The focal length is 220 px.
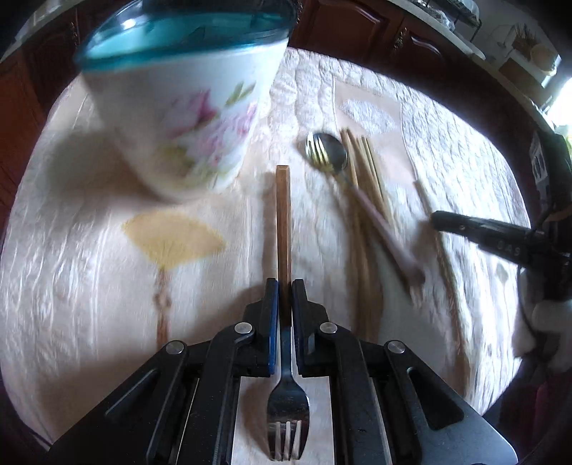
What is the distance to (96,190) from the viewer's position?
12.8cm

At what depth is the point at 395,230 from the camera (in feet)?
0.570

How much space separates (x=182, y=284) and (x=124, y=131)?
92 millimetres

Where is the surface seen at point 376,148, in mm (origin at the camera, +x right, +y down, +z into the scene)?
(105, -96, 217)

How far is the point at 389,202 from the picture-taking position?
187mm

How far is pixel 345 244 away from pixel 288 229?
1.78 inches

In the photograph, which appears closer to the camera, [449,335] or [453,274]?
[449,335]

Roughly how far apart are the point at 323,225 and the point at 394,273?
66mm

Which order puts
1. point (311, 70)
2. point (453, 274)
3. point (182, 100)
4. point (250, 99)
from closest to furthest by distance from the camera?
point (182, 100) → point (250, 99) → point (453, 274) → point (311, 70)

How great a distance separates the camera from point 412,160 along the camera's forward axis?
224 mm

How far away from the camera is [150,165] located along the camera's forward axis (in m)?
0.104

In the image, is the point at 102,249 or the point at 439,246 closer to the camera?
the point at 102,249

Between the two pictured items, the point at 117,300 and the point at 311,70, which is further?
the point at 311,70

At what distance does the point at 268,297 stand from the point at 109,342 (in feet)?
0.349

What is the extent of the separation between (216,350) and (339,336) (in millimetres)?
45

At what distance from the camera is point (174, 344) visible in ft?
0.222

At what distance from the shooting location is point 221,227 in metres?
0.143

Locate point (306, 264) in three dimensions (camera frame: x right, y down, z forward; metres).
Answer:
(0.016, 0.020, 0.144)

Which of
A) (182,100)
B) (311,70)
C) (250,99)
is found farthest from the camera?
(311,70)

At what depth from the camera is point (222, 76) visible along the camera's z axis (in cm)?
6.7

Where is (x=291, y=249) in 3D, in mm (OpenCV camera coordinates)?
(6, 10, 147)

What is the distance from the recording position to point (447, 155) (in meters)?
0.248

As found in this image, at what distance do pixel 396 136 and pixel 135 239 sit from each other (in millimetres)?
293
